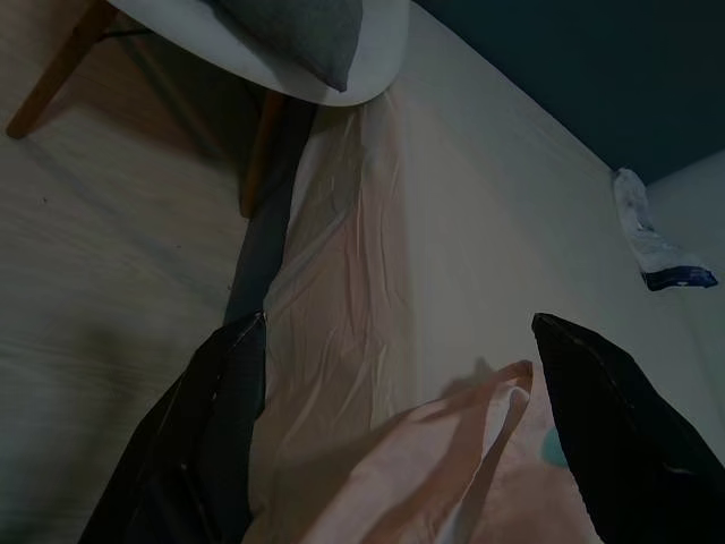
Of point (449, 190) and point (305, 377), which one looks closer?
point (305, 377)

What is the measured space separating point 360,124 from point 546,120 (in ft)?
1.75

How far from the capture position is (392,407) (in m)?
0.38

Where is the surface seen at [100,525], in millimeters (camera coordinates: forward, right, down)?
(65, -36, 36)

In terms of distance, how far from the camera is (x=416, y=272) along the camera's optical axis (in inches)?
18.27

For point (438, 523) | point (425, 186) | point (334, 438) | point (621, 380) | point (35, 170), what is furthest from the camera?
point (35, 170)

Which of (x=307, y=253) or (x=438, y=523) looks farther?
(x=307, y=253)

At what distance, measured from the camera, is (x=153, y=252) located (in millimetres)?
785

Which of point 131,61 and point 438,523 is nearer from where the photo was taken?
point 438,523

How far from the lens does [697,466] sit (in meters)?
0.07

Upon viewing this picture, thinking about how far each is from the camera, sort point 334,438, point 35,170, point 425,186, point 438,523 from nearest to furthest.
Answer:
1. point 438,523
2. point 334,438
3. point 425,186
4. point 35,170

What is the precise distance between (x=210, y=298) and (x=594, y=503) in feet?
2.58

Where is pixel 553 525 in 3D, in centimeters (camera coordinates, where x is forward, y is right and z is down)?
(31.0, 13.0, 17.2)

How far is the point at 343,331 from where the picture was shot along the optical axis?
0.45m

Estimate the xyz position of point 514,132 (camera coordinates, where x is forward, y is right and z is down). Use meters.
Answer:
(0.818, 0.274, -0.244)

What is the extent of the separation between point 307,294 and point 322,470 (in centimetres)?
20.7

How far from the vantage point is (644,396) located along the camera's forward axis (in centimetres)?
7.9

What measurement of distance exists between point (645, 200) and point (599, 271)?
0.45m

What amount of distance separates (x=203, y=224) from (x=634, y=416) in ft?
2.81

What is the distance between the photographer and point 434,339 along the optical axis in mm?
436

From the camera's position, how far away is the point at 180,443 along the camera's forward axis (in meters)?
0.07

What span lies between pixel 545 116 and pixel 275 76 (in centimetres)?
65.3

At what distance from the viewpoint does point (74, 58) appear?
0.59 metres
